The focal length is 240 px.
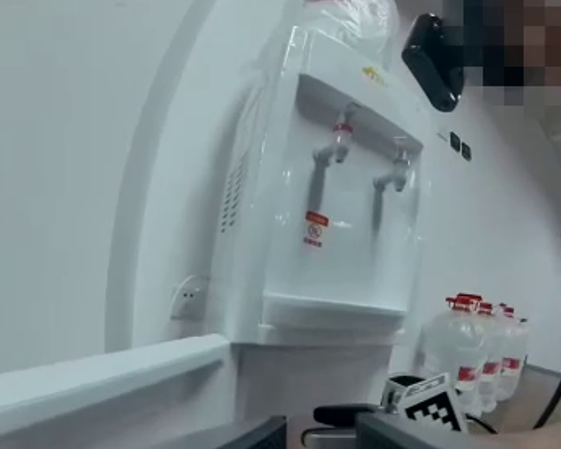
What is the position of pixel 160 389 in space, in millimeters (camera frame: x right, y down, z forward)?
(-121, 150, 186)

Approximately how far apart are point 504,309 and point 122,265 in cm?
171.0

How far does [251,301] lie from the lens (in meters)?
0.258

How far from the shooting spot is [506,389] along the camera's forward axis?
32.97 inches

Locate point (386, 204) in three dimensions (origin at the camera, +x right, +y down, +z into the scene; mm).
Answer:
(169, -38, 385)

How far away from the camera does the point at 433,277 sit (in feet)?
3.261

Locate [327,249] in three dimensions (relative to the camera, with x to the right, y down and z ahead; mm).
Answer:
(65, 34, 337)

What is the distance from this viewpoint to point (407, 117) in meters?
0.392

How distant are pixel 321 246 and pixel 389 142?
231 millimetres

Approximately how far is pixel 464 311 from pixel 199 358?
1.083m

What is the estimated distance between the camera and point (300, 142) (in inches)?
13.66

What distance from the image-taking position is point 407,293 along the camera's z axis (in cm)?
35.7

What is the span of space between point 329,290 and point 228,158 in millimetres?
524

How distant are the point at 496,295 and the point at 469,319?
77.5 centimetres

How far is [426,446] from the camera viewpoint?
0.160ft

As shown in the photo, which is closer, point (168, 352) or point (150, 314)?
point (168, 352)

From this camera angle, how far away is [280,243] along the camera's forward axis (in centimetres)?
30.9

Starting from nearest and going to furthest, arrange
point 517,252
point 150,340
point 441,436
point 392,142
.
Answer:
point 441,436
point 392,142
point 150,340
point 517,252

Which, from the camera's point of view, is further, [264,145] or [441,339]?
[441,339]

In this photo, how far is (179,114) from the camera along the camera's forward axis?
2.262 feet

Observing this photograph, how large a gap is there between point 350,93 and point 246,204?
22.8 centimetres

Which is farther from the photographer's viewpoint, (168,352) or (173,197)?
(173,197)

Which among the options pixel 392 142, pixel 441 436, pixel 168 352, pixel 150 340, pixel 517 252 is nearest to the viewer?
pixel 441 436
